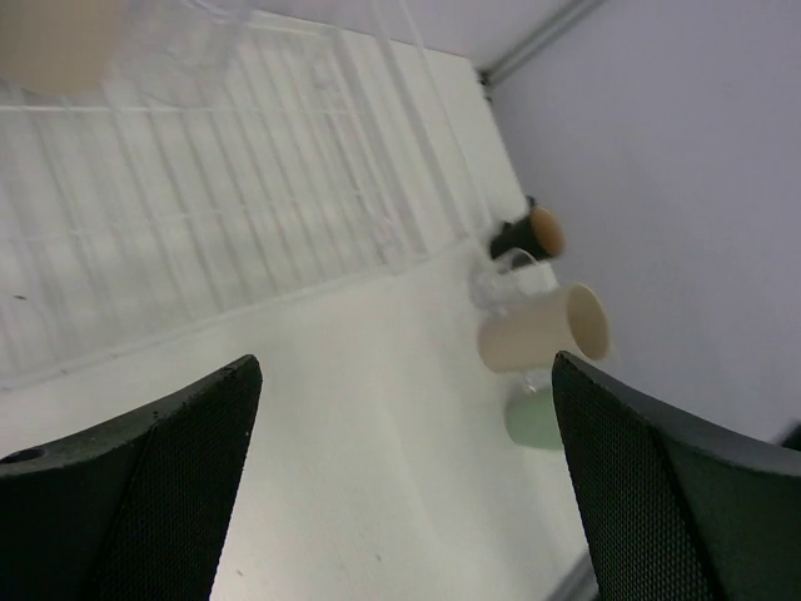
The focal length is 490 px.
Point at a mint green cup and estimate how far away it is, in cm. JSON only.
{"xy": [536, 421], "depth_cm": 53.6}
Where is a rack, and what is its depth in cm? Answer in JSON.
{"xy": [188, 200], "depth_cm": 40.1}
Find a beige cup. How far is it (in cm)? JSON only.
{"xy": [545, 328], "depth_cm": 50.0}
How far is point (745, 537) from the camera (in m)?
0.062
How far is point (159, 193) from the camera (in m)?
0.387
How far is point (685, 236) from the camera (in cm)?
67.6
